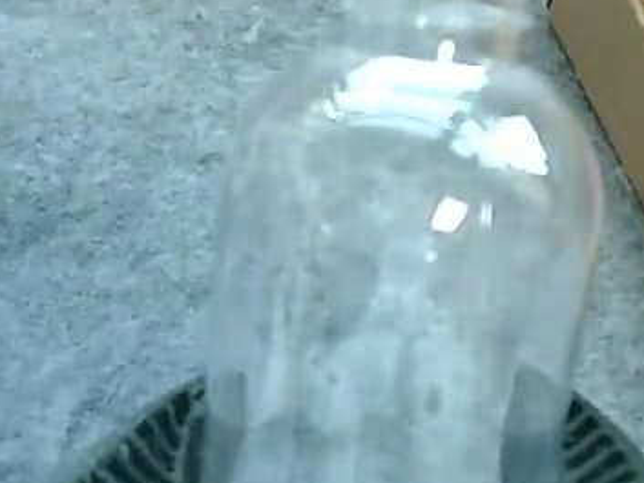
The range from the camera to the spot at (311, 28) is 25 cm.
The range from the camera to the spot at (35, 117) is 23 cm.
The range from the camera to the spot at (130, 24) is 25 cm.
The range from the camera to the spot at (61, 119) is 23 cm.
